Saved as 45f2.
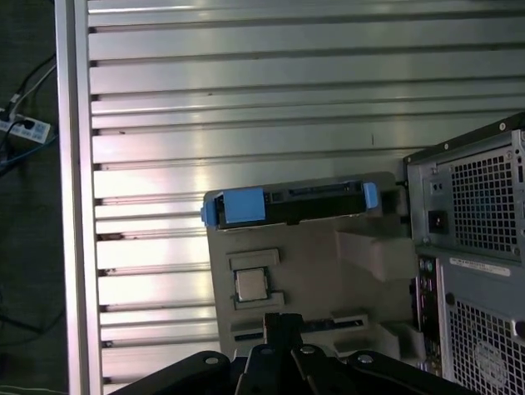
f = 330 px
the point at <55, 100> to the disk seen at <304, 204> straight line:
131 cm
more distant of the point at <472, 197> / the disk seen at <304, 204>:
the point at <472, 197>
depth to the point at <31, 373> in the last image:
115 cm
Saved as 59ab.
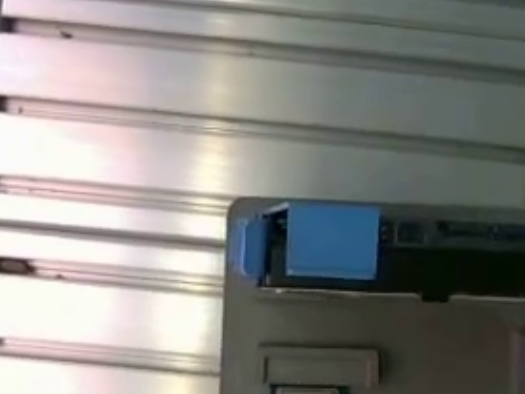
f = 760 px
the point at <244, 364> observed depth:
36 cm
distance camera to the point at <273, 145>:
38 cm
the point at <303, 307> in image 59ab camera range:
36 cm
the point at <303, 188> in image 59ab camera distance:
38 cm
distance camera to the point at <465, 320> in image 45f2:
28 cm
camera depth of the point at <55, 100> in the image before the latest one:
120 cm
